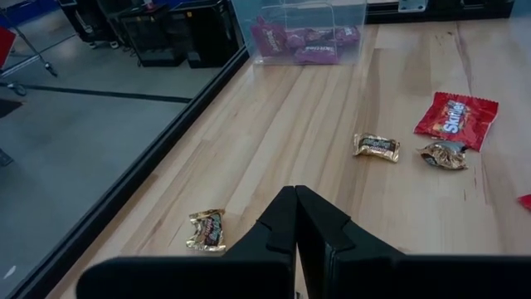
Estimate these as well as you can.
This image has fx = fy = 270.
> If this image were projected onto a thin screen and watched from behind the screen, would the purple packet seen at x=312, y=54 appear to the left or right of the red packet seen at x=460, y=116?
right
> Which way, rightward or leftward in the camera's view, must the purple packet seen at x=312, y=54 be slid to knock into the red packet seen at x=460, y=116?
rightward
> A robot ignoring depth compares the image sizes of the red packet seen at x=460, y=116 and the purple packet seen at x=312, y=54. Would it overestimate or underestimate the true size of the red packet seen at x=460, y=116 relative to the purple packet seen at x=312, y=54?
overestimate
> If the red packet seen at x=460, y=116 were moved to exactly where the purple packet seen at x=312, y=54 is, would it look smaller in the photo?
yes
